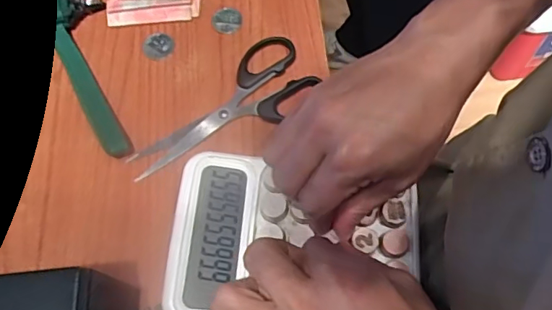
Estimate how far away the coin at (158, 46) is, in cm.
40.6
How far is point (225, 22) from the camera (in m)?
0.415
